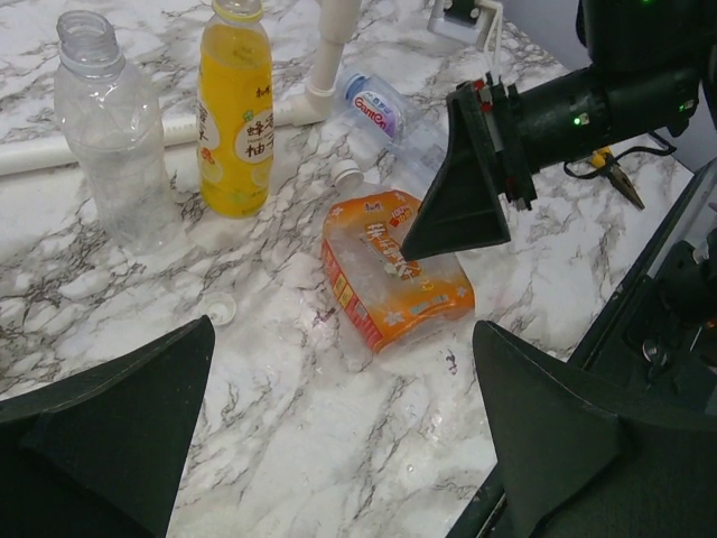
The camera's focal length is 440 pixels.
Q: If a pointer landed on the slender yellow-orange bottle at column 236, row 112 when it was meant for the blue-labelled bottle at column 381, row 107, which direction would correct it, left or right?
A: right
Q: From the camera's view, which of the two is not the leftmost: the slender yellow-orange bottle at column 236, row 112 or the blue-labelled bottle at column 381, row 107?
A: the blue-labelled bottle
Q: In a depth map coloured red for near and blue for far, would the blue-labelled bottle at column 381, row 107 be bluer than the slender yellow-orange bottle at column 236, row 112?
A: yes
